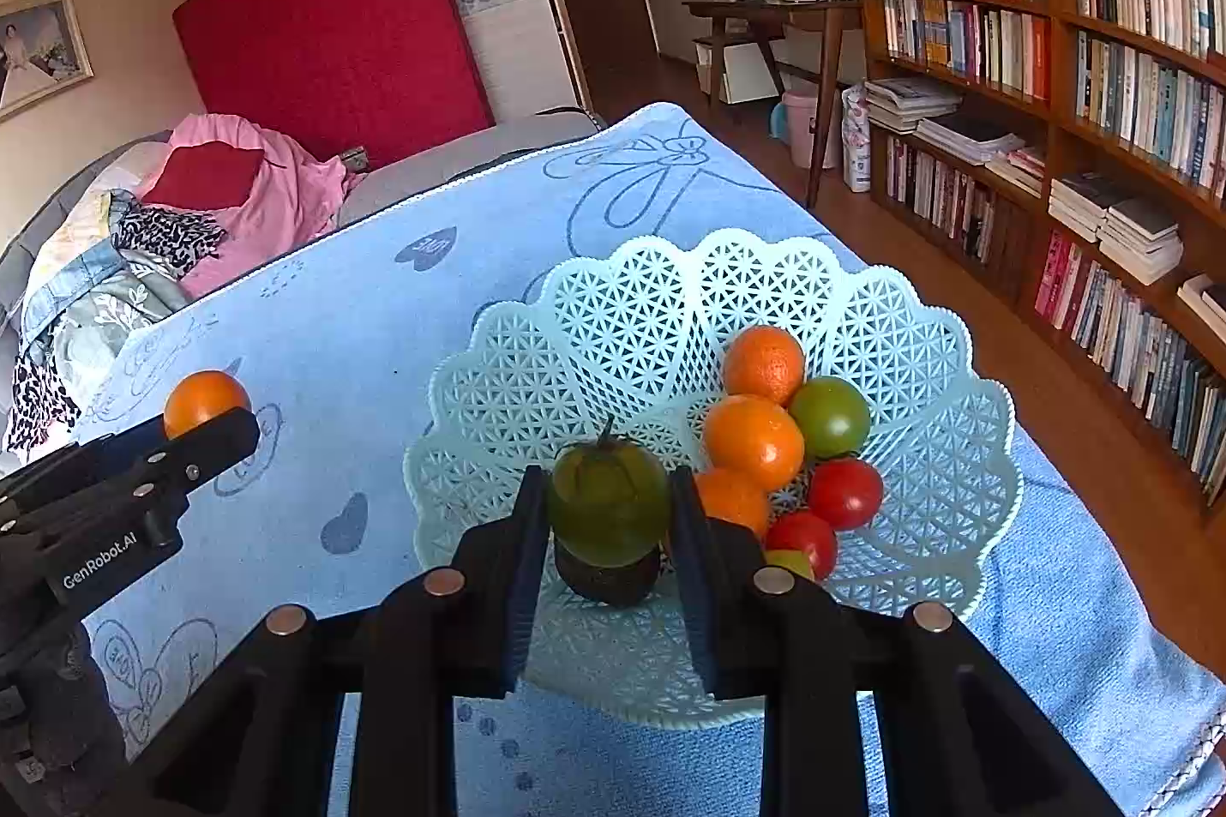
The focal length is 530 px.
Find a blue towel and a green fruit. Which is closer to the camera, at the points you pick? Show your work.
Blue towel: pixel (578, 804), depth ≈ 12.7 cm
Green fruit: pixel (607, 499), depth ≈ 10.7 cm
Comparison: 10.7 < 12.7
Closer: green fruit
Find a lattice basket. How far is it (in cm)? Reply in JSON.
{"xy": [626, 336], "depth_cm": 25.8}
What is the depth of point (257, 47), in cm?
233.1
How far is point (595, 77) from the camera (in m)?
4.54
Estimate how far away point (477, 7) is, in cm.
279.8
